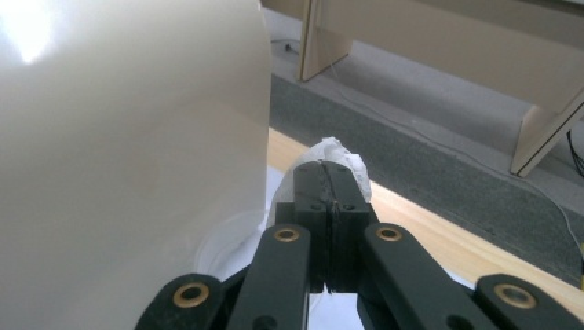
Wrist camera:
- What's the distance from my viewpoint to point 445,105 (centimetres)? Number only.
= 169.1
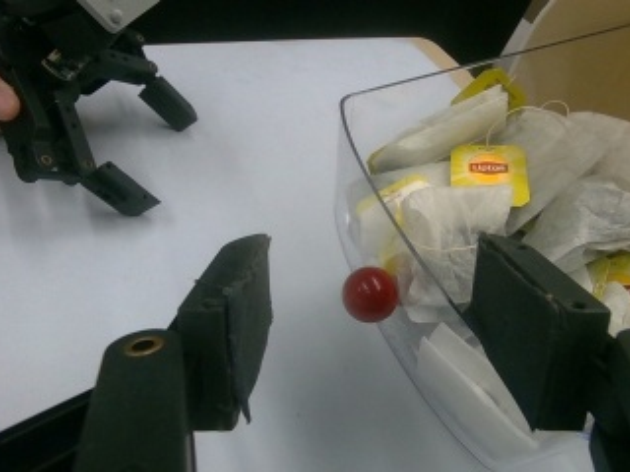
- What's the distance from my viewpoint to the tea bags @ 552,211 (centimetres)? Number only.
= 14.2
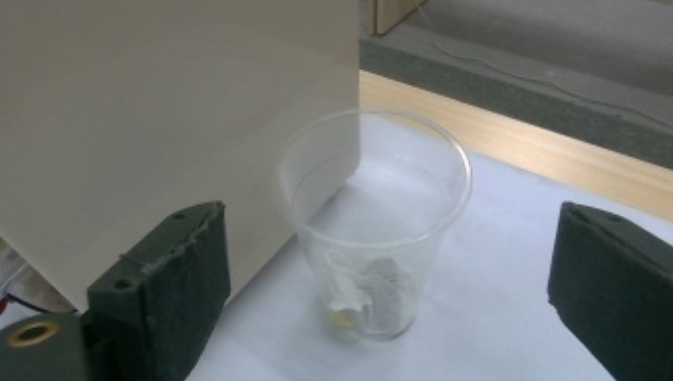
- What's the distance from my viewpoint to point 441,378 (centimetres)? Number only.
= 19.5
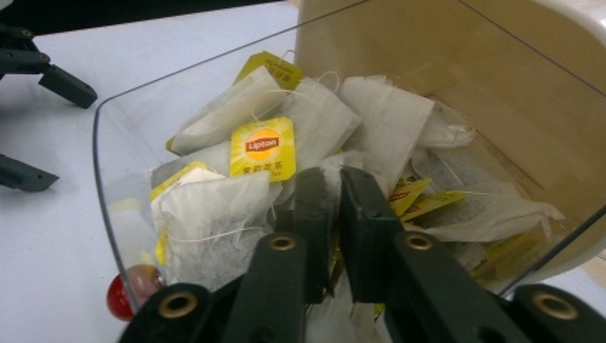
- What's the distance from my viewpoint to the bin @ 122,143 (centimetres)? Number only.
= 27.7
